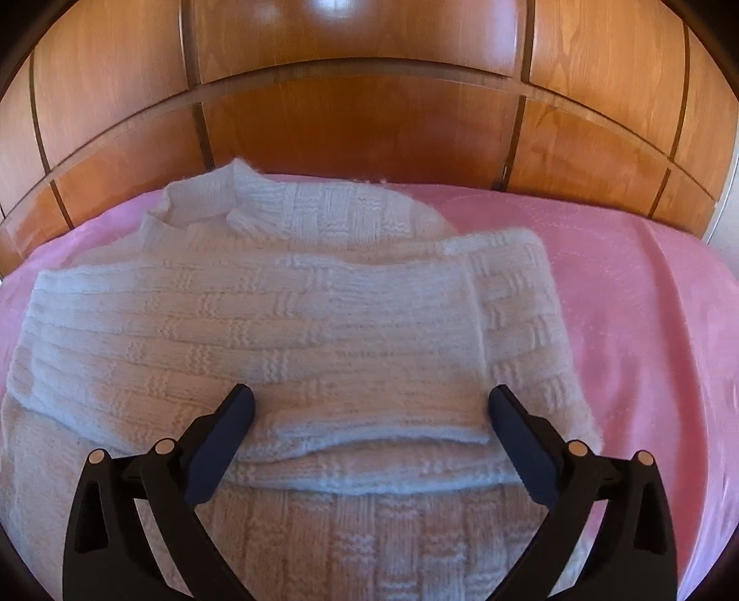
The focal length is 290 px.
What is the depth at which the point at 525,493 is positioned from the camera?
86mm

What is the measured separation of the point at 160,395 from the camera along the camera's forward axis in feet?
0.334

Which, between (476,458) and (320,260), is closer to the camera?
(476,458)

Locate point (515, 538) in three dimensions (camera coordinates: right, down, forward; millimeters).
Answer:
(59, 88, 75)

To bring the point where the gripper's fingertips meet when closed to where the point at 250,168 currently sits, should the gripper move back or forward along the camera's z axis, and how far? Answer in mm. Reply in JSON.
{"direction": "forward", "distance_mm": 55}

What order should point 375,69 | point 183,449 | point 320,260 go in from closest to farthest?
point 183,449
point 320,260
point 375,69

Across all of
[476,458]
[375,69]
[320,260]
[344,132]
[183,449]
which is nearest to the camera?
[183,449]

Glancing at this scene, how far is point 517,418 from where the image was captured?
0.272ft

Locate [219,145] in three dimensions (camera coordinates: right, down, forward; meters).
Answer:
(-0.188, -0.216, 0.285)

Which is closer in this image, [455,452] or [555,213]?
[455,452]

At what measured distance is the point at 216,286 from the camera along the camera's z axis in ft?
0.436

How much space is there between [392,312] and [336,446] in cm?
6.1

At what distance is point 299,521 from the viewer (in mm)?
84

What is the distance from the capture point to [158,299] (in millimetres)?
129

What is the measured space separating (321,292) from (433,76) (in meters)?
0.300

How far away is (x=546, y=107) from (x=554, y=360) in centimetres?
35.6

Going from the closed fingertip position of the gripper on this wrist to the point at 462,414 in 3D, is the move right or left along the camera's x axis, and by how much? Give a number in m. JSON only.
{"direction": "right", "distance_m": 0.036}

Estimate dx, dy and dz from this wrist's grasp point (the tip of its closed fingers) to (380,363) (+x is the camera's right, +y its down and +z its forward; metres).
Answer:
(0.005, -0.017, -0.015)

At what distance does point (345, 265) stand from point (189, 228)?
0.489 ft

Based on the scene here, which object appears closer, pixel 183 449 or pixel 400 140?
pixel 183 449

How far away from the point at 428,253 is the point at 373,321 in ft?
0.168

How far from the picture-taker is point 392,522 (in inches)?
3.32

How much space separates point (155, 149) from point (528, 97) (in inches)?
19.82

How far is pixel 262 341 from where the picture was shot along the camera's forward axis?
4.64 inches

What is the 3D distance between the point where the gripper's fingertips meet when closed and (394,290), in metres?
0.049

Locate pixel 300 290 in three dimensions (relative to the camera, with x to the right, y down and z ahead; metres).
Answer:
(-0.030, -0.011, 0.131)

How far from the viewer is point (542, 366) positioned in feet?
0.367
